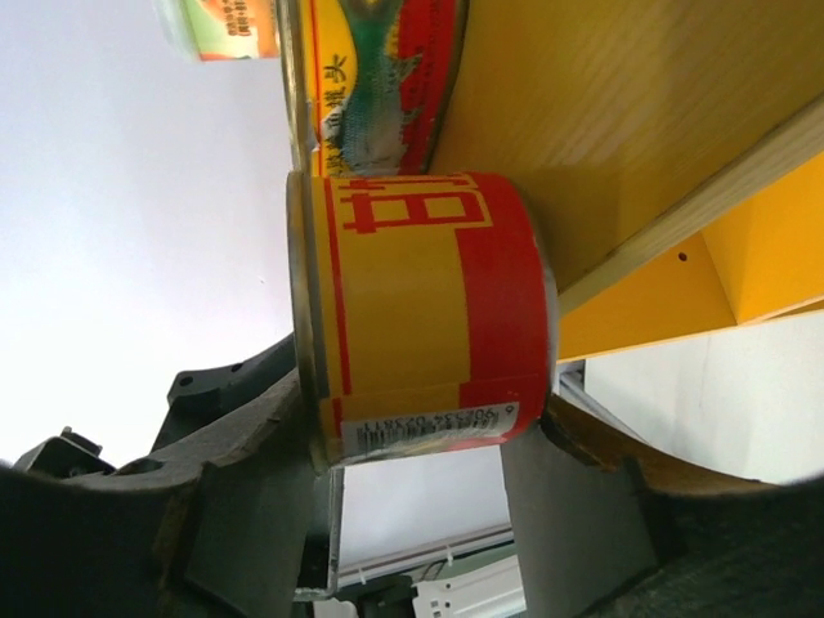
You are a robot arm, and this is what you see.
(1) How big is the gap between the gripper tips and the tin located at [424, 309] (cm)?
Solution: 6.1 cm
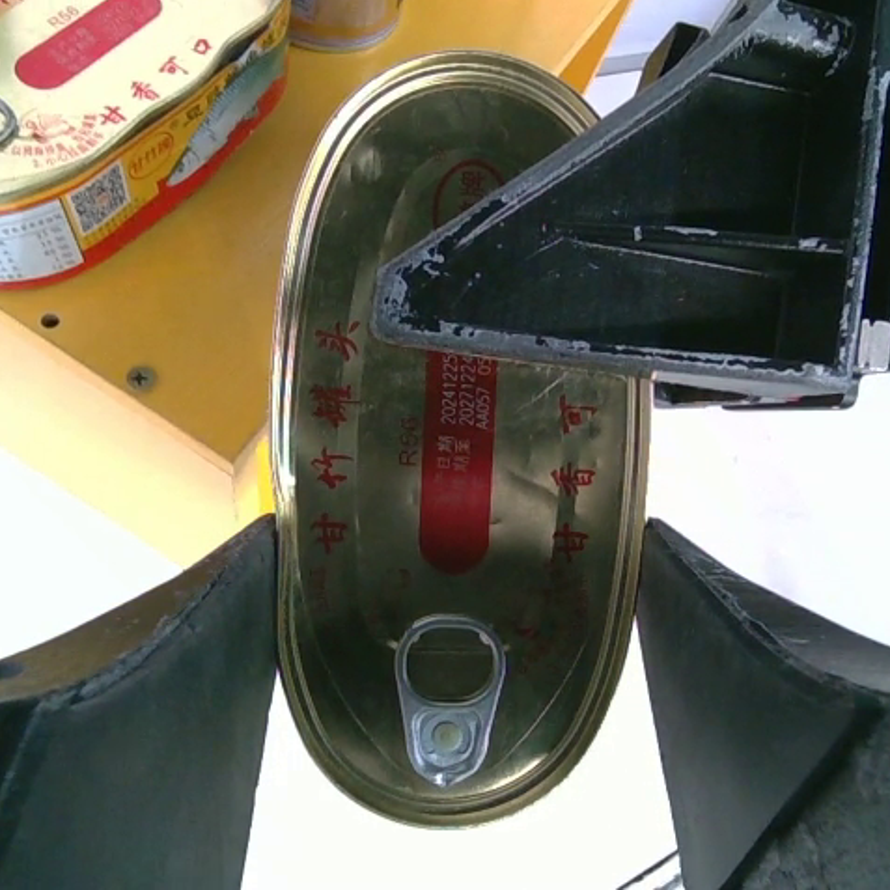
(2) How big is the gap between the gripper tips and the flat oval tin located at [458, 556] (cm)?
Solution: 1.3 cm
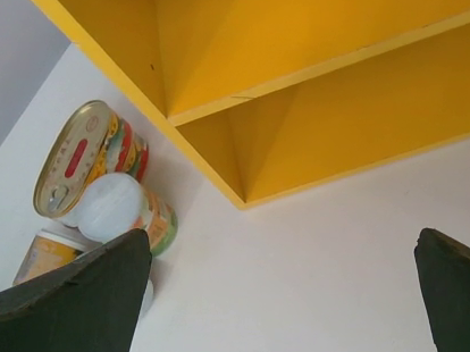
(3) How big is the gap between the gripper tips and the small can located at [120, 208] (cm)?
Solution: 34.4 cm
